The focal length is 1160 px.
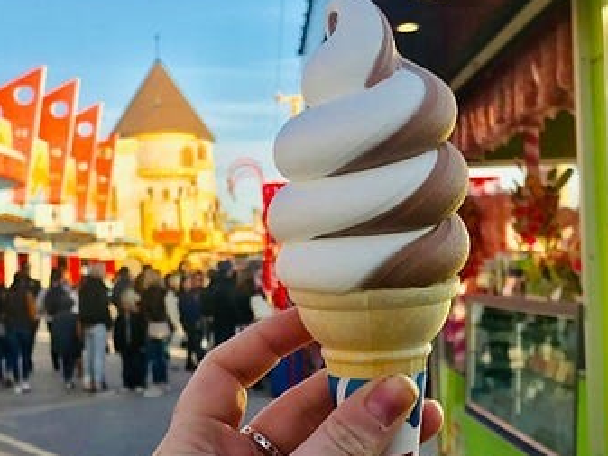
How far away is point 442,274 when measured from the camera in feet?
6.13

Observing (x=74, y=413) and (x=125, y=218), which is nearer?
(x=74, y=413)

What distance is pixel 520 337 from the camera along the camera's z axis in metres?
7.11

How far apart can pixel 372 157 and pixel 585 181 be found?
3.81m

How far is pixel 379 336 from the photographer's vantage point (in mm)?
1842

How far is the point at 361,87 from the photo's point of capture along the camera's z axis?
1936 mm

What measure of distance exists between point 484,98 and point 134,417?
5932 millimetres

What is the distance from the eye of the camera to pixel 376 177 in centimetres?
180

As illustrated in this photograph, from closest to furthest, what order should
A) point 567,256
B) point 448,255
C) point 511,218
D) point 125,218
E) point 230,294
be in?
point 448,255 < point 567,256 < point 511,218 < point 230,294 < point 125,218

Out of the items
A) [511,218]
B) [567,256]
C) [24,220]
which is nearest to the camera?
[567,256]

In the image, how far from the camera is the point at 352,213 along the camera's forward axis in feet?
5.92

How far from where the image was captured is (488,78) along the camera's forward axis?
819 centimetres

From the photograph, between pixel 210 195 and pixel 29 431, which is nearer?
pixel 29 431

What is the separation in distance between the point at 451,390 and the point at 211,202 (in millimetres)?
68356

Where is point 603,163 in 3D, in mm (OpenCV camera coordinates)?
(1350, -296, 5293)

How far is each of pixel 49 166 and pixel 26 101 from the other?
536 cm

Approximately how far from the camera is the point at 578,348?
5.71m

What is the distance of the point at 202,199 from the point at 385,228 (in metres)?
74.0

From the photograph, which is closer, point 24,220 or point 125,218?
point 24,220

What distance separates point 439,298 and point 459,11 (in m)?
5.37

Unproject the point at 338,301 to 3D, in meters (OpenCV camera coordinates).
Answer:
(0.05, 0.12, 1.83)

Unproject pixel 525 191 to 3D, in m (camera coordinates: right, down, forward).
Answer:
(1.46, -0.24, 7.70)

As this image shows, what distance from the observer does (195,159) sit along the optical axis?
7649 centimetres
